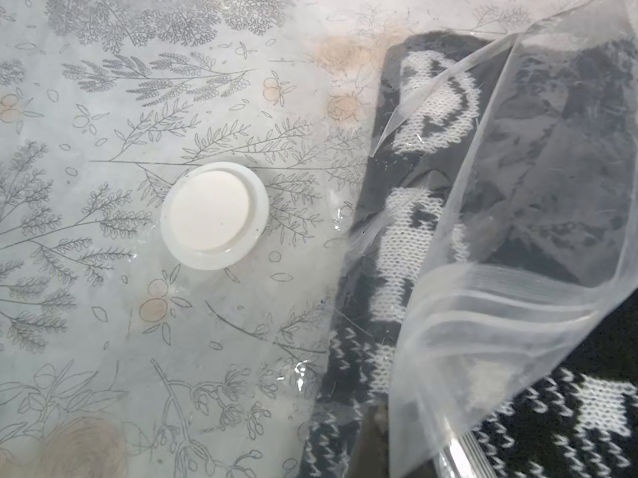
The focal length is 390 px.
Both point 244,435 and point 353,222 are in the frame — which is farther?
point 353,222

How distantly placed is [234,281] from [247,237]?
0.023 metres

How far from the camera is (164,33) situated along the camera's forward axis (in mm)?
259

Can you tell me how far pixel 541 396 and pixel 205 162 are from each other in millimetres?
204

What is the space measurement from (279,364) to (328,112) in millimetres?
138

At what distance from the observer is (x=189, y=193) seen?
22.9 cm

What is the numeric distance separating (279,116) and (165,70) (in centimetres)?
7.6

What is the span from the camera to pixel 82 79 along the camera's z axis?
0.253m

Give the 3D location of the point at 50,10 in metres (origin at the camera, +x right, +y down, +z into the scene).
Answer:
(-0.166, -0.137, 0.267)

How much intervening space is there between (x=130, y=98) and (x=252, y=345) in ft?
0.510

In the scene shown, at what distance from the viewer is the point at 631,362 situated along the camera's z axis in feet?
0.487

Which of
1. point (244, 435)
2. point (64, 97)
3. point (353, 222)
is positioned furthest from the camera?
point (64, 97)

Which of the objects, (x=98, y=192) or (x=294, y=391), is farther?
(x=98, y=192)

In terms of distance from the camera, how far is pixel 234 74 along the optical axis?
250 millimetres

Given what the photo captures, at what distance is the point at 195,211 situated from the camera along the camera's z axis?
0.227m

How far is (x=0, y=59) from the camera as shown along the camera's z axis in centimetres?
25.8

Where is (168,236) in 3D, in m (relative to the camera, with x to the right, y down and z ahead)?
(-0.077, -0.003, 0.225)

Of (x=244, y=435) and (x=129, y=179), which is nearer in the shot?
(x=244, y=435)

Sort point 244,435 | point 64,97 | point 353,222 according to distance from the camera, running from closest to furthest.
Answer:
point 244,435, point 353,222, point 64,97

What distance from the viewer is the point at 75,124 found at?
9.64 inches

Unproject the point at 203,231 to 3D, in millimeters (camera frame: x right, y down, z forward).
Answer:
(-59, -5, 223)

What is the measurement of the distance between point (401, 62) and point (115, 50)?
179 mm

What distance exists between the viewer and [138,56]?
0.838 feet
